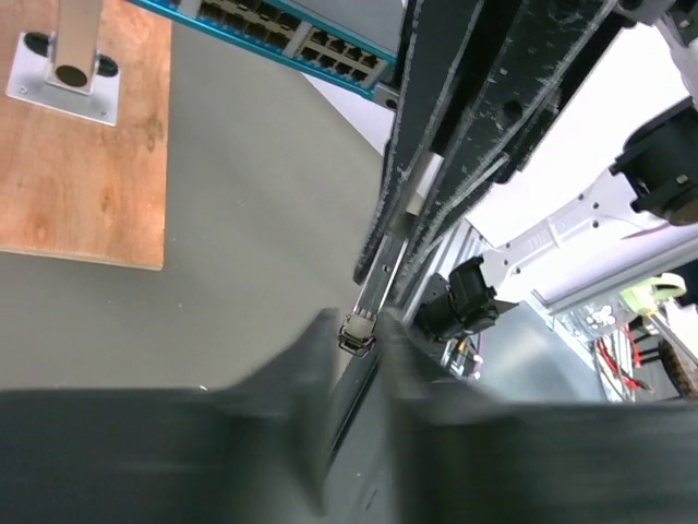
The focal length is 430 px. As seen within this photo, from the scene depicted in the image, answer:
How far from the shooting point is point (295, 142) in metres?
0.687

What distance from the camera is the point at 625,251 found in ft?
2.737

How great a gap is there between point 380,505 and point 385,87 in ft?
1.395

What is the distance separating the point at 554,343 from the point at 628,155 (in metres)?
0.561

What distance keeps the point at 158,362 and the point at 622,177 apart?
1.613 feet

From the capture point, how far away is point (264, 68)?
2.406ft

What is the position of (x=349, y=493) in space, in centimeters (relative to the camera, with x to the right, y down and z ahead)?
(-0.5, 24.8, 45.4)

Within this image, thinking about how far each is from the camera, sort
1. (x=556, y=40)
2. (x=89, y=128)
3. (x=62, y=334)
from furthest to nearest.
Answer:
(x=89, y=128)
(x=62, y=334)
(x=556, y=40)

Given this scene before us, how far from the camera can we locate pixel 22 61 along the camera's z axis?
1.494 feet

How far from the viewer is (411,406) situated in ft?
0.225

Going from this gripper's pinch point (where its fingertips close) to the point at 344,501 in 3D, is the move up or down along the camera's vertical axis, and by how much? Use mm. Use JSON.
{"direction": "down", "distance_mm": 233}

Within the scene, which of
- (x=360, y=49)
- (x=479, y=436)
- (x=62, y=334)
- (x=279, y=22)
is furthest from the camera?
(x=62, y=334)

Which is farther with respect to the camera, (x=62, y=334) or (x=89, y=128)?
(x=89, y=128)

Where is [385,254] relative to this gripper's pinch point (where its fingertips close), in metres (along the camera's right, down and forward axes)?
(0.011, -0.022, 0.010)

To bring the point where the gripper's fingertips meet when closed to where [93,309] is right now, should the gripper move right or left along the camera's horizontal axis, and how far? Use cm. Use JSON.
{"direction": "left", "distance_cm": 24.5}

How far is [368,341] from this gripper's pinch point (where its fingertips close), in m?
0.013

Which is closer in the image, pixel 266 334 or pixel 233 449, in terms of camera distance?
pixel 233 449

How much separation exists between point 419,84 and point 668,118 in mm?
376

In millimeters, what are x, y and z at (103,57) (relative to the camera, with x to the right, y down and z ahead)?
(-279, -228, 468)

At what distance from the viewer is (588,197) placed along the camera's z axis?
1.477ft

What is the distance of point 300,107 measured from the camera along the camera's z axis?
2.432 feet

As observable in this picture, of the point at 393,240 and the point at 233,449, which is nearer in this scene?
the point at 233,449

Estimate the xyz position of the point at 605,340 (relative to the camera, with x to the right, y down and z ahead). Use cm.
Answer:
(62.4, 19.2, 104.9)

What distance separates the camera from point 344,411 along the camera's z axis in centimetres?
51.0

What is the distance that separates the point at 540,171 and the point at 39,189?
75.1 centimetres

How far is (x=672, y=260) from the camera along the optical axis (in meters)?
0.795

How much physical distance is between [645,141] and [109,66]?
56.9 cm
